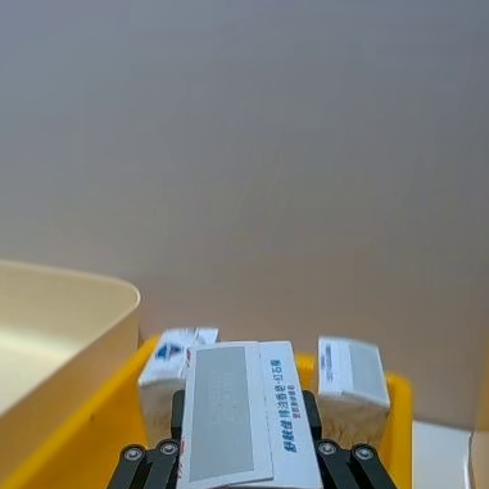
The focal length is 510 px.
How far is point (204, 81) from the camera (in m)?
0.359
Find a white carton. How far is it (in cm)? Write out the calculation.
Position in the image: (247, 448)
Opposite edges: (182, 430), (309, 427)
Size in pixels = √((309 − 182)² + (430 − 427)²) = 127 px
Real size ≈ 3.5 cm
Depth = focal length × real size ÷ size in pixels = 510 × 3.5 ÷ 127 = 14.1 cm
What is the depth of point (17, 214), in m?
0.466
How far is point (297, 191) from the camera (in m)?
0.366
